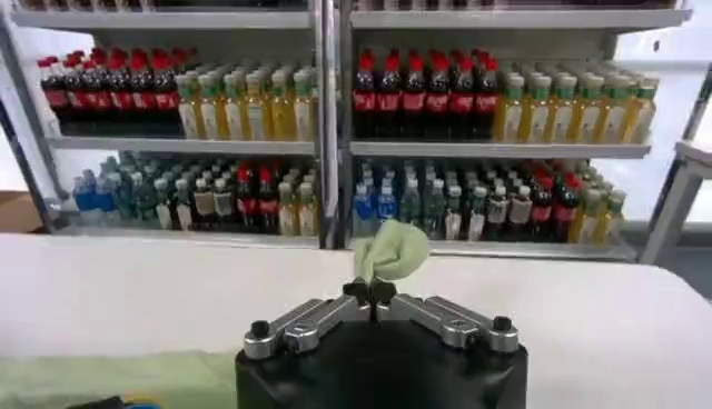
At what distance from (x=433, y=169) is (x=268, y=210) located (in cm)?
57.9

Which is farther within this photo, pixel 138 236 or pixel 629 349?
pixel 138 236

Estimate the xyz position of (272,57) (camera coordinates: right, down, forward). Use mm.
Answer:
(-320, -559, 1327)

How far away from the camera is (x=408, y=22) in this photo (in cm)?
97.8

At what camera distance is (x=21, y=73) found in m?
1.735

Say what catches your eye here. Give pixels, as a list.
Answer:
- bunched green tuft [393,250]

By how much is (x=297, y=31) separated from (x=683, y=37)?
4.677 ft

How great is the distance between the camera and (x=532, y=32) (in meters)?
1.254

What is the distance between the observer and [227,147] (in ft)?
3.751

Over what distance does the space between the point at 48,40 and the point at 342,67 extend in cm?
156.0

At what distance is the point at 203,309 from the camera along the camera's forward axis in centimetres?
37.1

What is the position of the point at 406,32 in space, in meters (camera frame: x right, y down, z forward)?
(0.156, -0.606, 1.243)

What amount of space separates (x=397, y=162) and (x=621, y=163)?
3.270 ft

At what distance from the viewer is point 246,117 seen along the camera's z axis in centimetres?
114.0

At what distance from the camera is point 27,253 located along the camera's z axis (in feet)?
1.506

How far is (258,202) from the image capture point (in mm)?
1242

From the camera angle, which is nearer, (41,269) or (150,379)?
(150,379)

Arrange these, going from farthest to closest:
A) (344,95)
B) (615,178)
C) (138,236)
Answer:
(615,178) → (138,236) → (344,95)
